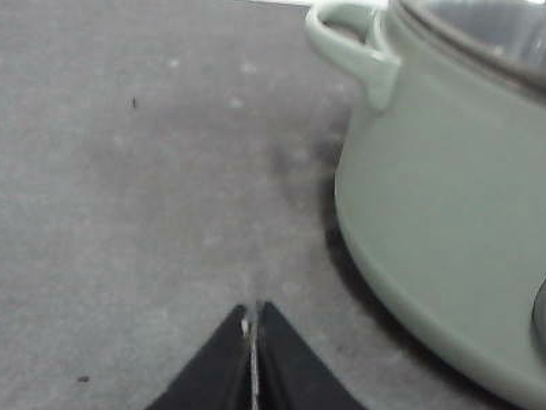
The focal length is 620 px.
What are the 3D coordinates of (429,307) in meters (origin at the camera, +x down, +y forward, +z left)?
(0.042, 0.259, -0.064)

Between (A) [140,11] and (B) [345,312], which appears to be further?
(A) [140,11]

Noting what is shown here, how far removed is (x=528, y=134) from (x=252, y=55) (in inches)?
15.54

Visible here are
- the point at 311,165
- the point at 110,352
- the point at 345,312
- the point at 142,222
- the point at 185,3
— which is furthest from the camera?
the point at 185,3

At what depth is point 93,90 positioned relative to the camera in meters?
0.466

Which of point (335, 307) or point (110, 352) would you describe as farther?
point (335, 307)

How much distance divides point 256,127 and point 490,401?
0.251 meters

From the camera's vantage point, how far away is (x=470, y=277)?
239mm

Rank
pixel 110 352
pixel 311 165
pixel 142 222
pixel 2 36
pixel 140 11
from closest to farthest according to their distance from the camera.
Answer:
pixel 110 352 → pixel 142 222 → pixel 311 165 → pixel 2 36 → pixel 140 11

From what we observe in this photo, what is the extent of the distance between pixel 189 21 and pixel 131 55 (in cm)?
11.4

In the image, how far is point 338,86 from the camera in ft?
1.760

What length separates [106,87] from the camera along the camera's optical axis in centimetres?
47.4

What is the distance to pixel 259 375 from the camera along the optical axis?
104 millimetres

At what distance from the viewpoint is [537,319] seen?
8.78 inches

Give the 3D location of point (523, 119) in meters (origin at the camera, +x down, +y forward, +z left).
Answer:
(-0.029, 0.207, -0.083)

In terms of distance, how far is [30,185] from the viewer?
356 mm

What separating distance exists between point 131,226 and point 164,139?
0.330 ft

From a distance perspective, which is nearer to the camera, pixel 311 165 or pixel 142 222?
pixel 142 222

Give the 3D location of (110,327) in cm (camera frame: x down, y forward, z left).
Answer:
(5.5, 27.8, 7.2)

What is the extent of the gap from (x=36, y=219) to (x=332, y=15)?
0.621ft

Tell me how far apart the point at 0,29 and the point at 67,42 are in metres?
0.063

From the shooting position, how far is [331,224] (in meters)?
0.366

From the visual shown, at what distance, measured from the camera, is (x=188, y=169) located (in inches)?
15.49
